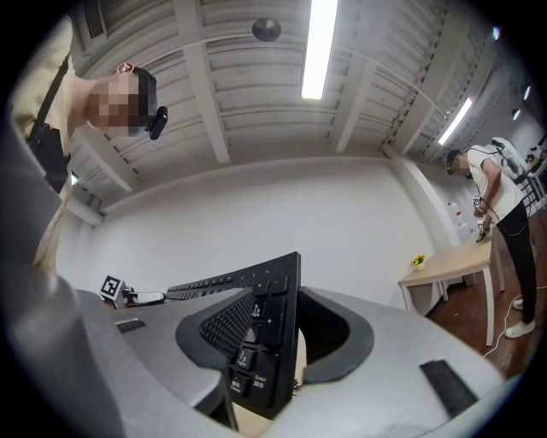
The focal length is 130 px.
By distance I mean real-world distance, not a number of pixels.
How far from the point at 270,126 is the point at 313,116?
647mm

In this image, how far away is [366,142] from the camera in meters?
2.094

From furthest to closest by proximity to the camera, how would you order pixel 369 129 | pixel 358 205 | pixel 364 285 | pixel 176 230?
pixel 369 129, pixel 358 205, pixel 176 230, pixel 364 285

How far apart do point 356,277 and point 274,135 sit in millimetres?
2115

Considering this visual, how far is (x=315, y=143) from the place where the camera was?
6.321 feet

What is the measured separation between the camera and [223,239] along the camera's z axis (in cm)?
124.6

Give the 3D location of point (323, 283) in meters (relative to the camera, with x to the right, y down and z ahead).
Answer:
(0.458, 0.592, 1.088)

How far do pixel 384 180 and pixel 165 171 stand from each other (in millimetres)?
3611

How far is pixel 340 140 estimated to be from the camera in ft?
5.324

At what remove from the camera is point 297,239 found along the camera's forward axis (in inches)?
50.23

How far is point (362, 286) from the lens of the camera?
107.3 centimetres

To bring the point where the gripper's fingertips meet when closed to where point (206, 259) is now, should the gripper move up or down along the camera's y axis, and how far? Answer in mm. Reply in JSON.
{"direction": "down", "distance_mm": 333}

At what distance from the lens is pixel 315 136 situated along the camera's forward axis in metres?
1.856

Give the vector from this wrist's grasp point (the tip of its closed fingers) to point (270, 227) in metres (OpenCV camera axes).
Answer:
(-0.031, 0.031, 1.217)

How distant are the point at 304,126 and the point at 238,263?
2.041 m

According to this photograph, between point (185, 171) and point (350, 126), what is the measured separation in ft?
7.861

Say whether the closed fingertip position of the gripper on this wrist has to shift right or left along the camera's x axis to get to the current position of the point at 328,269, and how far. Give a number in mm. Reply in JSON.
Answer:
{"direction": "right", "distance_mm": 533}

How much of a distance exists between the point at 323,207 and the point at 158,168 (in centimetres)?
255.3

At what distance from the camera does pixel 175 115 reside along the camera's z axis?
1081 mm

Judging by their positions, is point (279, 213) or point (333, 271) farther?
point (279, 213)

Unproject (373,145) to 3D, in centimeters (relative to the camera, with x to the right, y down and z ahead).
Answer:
(216.4, -160.7, 216.7)

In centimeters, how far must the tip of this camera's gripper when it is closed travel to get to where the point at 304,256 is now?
117.7

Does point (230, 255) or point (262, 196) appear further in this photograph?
point (262, 196)

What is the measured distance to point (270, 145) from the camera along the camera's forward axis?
182.2 centimetres

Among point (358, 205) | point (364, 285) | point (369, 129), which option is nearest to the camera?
point (364, 285)

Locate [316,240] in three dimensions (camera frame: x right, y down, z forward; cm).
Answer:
(43.5, 21.5, 127.9)
